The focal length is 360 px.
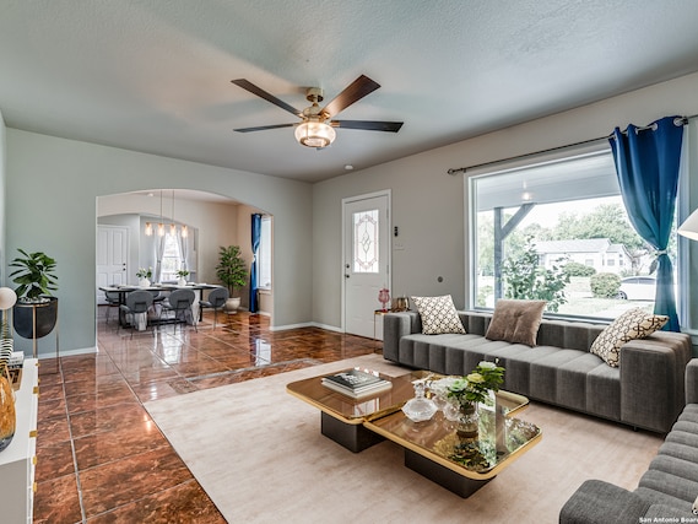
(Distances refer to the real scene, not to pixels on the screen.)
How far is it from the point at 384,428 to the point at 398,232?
3.80 metres

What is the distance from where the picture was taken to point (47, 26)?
2477mm

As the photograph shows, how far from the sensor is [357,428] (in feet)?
7.71

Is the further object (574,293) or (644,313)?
(574,293)

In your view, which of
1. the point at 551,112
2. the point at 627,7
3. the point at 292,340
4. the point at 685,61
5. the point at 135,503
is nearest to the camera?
the point at 135,503

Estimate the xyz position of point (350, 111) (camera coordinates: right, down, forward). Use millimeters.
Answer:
(13, -1578, 3797)

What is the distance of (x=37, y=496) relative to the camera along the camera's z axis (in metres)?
1.94

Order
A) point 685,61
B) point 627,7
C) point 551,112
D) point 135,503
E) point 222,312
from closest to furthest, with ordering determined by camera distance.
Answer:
point 135,503
point 627,7
point 685,61
point 551,112
point 222,312

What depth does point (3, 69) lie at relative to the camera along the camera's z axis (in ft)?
9.98

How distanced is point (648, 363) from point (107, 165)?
636 cm

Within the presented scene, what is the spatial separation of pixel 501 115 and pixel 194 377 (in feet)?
14.3

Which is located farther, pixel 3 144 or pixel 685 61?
pixel 3 144

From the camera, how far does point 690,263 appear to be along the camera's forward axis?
3.00 metres

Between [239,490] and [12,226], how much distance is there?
463 centimetres

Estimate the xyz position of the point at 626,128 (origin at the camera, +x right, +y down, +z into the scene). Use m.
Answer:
(2.57, -1.24, 3.35)

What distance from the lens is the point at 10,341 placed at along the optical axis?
7.76ft

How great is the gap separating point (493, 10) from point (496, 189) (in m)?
2.48

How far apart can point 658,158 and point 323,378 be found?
3.41 metres

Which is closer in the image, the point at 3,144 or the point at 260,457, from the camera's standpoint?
the point at 260,457

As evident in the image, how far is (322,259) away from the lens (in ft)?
23.2

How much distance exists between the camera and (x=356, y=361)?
15.1 feet

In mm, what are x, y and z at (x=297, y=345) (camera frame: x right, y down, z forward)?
(-775, 1257, 5476)

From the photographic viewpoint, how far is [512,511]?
5.91 ft
